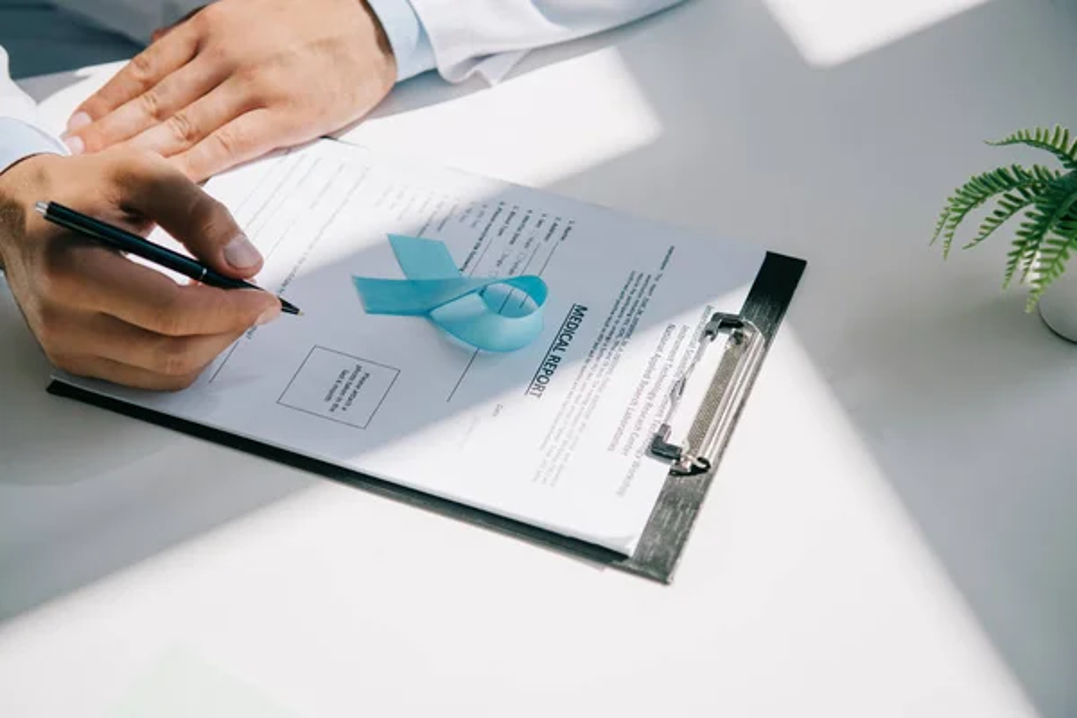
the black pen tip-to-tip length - 14 centimetres.
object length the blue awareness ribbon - 10 centimetres.
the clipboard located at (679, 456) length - 32 centimetres.
